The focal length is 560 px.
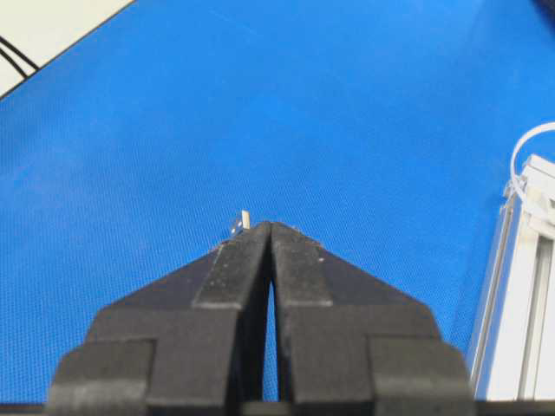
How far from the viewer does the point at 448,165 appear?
33.6 centimetres

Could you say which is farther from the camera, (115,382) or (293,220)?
(293,220)

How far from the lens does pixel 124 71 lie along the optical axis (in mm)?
326

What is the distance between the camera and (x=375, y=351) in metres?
0.080

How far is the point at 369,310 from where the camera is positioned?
3.62 inches

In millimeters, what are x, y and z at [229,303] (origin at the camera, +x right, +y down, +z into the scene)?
(-8, 15, 96)

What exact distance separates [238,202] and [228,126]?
0.054 metres

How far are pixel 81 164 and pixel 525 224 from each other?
22.0cm

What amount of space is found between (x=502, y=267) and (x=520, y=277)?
1.3 centimetres

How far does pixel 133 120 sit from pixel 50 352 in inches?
5.34

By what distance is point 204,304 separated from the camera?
0.312ft

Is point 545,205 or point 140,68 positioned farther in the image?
point 140,68

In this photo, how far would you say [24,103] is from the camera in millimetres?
294

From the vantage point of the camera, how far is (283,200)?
0.292 metres

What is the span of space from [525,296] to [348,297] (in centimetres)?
18.1

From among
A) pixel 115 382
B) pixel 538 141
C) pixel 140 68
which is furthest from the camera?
pixel 538 141

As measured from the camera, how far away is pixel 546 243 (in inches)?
10.95

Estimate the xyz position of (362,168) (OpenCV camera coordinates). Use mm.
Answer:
(50, -27, 319)

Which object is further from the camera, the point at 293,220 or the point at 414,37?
the point at 414,37

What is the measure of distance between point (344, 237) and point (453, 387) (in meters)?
0.209

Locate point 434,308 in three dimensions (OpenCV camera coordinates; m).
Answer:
(0.077, 0.045, 0.270)

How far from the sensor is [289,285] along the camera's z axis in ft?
0.353

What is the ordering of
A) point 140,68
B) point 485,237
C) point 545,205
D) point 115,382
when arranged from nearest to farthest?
point 115,382 → point 545,205 → point 485,237 → point 140,68
